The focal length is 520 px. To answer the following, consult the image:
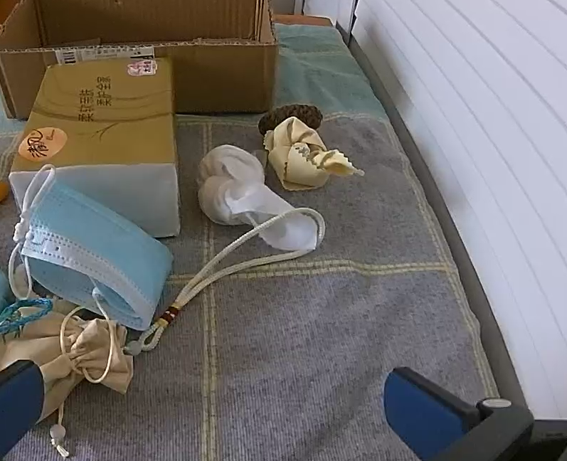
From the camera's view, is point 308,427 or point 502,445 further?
point 308,427

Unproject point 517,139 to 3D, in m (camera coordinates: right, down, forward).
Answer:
(0.136, -0.052, 0.282)

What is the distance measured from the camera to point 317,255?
1.023 ft

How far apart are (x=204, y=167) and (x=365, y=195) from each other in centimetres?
10.6

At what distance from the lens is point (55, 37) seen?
1.531 feet

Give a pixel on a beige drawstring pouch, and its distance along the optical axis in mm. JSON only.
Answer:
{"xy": [64, 356], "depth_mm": 217}

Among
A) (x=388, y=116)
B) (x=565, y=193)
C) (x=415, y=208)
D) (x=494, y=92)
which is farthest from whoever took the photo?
(x=388, y=116)

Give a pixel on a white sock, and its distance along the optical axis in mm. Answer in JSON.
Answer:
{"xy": [242, 193], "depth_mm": 302}

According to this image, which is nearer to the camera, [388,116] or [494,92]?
[494,92]

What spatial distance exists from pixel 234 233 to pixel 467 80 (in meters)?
0.19

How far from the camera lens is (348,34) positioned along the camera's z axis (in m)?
0.58

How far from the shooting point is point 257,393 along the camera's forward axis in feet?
0.81

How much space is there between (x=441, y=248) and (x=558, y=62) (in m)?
0.14

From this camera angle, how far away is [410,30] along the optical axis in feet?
1.38

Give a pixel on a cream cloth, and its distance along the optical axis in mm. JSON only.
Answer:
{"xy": [306, 157], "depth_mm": 323}

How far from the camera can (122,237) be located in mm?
266

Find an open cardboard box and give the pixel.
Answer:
(142, 36)

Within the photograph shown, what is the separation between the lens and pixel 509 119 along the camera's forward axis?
28.9cm

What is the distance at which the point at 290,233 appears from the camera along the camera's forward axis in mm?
303

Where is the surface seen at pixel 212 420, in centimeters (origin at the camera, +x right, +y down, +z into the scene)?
(-3.2, 8.9, 23.6)

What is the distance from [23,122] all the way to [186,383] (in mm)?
279
